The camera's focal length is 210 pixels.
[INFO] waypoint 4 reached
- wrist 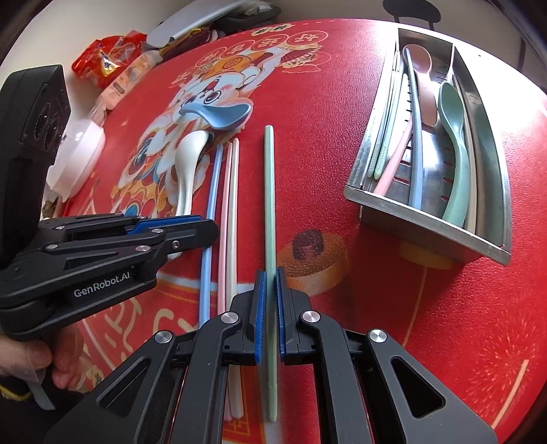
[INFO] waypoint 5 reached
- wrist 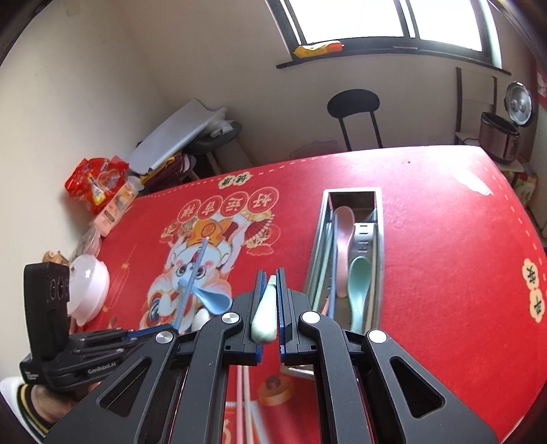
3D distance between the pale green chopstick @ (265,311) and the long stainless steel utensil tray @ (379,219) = 0.251 m
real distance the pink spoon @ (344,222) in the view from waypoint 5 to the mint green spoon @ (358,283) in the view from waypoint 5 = 0.108 m
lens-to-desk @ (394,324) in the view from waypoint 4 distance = 0.096 m
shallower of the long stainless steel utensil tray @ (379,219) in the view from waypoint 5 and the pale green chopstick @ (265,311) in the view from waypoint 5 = the pale green chopstick
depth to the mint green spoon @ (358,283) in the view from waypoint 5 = 0.250 m
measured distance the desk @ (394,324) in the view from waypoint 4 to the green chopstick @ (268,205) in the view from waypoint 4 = 0.112 m
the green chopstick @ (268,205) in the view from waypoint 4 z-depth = 0.146 m
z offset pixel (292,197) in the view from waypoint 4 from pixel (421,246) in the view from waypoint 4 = 0.043 m
